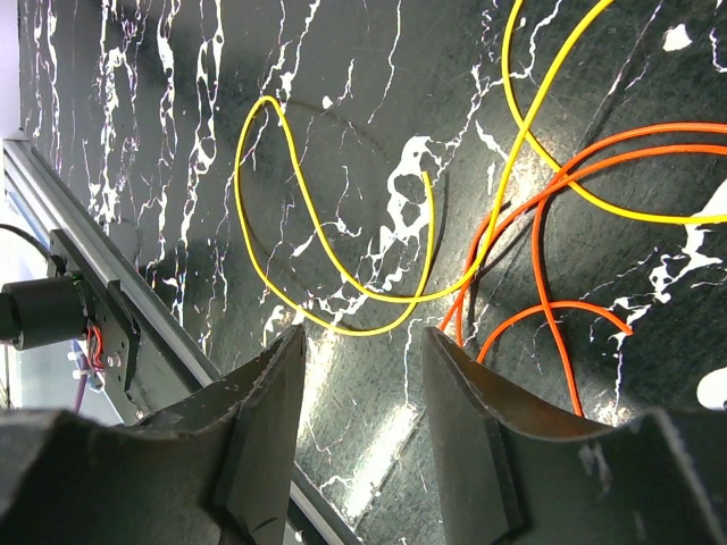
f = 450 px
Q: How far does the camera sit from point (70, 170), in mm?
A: roughly 438 millimeters
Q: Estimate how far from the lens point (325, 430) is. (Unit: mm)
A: roughly 244 millimeters
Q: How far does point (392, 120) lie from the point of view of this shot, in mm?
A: roughly 186 millimeters
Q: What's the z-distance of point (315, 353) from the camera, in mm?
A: roughly 240 millimeters
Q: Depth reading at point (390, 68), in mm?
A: roughly 183 millimeters
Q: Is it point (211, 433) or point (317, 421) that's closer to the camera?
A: point (211, 433)
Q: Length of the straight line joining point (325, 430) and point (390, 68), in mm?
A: roughly 184 millimeters
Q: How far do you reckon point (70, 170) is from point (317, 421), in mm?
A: roughly 378 millimeters
